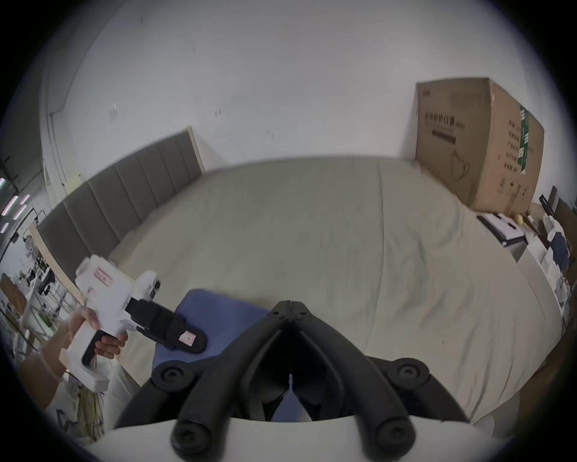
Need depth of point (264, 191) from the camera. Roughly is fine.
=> Depth: 64 centimeters.
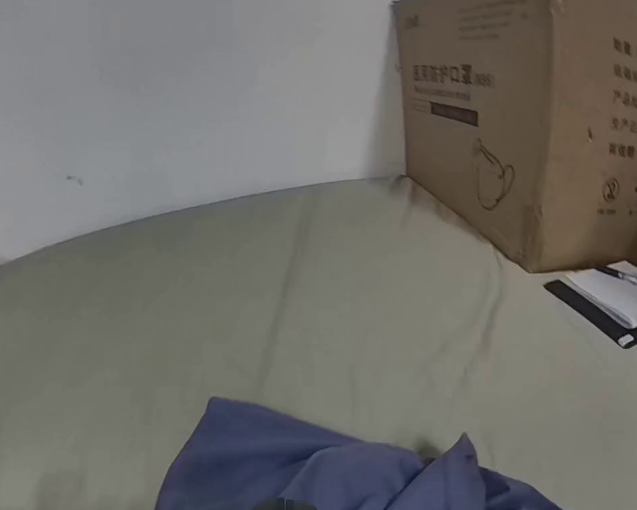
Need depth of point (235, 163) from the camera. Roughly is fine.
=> Depth: 100 centimeters.
